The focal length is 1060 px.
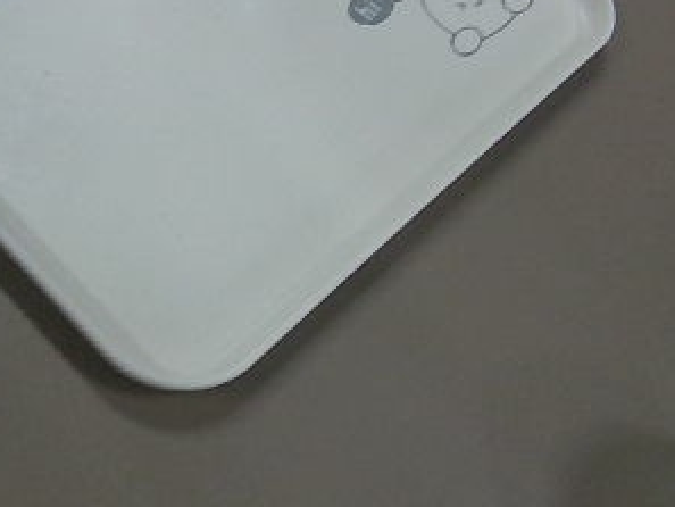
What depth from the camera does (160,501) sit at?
0.33 meters

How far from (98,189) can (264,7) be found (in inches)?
4.57

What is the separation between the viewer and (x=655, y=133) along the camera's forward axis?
19.23 inches

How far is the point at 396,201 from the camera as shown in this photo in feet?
1.36

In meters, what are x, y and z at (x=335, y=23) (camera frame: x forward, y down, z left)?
(0.445, -0.096, 0.001)

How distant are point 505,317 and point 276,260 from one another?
3.68 inches

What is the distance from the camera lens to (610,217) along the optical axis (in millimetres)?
456

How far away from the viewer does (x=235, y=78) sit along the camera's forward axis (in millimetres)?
413

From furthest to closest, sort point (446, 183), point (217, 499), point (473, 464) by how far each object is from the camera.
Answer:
point (446, 183) → point (473, 464) → point (217, 499)

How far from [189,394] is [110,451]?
33 millimetres

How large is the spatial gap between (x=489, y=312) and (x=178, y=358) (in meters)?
0.13

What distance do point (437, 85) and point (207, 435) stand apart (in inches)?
7.37

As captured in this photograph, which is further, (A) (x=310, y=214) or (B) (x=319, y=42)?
(B) (x=319, y=42)

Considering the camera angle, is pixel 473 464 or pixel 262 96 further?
pixel 262 96

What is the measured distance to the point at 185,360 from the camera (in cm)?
35.3

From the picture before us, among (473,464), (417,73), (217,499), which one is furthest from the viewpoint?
(417,73)

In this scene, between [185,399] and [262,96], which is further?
[262,96]

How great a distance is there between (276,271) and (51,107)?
0.10 meters

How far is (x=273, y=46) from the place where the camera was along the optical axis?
1.402 feet

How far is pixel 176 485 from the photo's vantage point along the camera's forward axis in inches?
13.19

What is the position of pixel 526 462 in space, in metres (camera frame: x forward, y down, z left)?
(0.388, 0.075, -0.067)

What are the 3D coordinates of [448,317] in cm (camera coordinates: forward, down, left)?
(40.3, 2.4, -4.1)

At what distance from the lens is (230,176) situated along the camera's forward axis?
39.2 centimetres
